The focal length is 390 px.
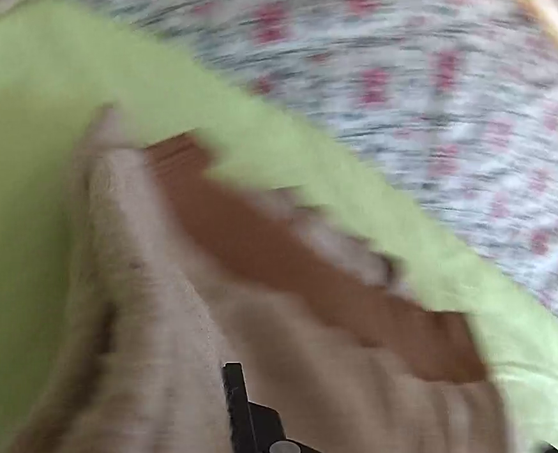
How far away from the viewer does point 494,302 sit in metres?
0.556

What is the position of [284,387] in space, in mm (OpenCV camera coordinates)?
(5, 94, 218)

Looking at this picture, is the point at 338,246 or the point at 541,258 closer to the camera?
the point at 338,246

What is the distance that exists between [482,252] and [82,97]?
614 mm

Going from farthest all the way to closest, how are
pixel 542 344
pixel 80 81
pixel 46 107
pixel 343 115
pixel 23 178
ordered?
pixel 542 344
pixel 343 115
pixel 80 81
pixel 46 107
pixel 23 178

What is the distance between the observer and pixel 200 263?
9.91 inches

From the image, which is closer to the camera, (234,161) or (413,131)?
(234,161)

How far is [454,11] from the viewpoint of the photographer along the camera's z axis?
404 mm

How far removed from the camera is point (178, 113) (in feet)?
1.177

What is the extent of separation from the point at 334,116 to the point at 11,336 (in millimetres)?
430

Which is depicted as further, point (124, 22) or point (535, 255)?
point (535, 255)

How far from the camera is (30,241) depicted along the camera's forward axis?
0.193m

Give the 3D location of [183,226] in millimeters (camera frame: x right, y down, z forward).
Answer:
(-64, -1, 260)

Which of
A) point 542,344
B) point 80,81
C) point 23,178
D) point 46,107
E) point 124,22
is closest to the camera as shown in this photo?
point 23,178

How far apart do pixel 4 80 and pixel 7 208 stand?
0.144 m

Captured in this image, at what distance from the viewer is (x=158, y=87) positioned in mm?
363

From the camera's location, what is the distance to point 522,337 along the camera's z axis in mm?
577

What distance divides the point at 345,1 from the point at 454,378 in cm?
41.1

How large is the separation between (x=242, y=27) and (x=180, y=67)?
0.282 ft

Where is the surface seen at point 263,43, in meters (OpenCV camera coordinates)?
(-0.011, -0.211, 0.422)

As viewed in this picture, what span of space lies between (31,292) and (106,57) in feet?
0.894

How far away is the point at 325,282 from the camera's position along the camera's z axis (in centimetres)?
31.6

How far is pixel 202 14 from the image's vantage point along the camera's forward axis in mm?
404
